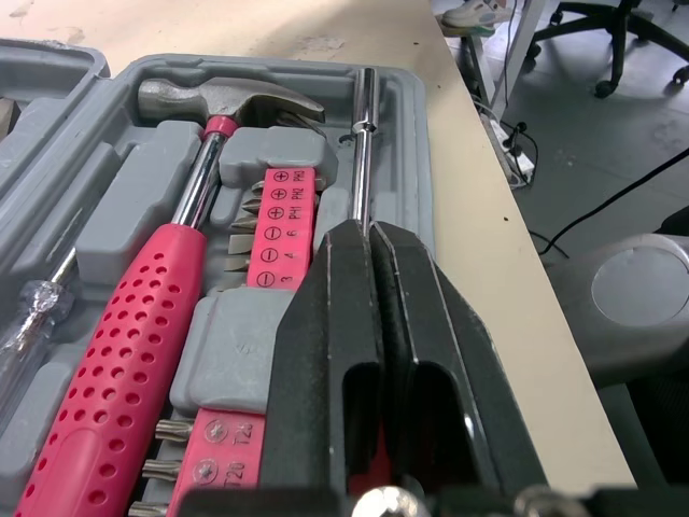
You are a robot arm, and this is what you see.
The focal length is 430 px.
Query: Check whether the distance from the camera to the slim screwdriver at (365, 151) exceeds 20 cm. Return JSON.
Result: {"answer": false}
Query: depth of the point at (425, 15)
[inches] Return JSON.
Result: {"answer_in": 10.3}
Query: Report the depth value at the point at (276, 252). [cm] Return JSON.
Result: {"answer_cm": 11.3}
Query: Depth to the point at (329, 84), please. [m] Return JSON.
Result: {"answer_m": 0.175}
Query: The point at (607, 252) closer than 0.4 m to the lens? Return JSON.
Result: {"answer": true}
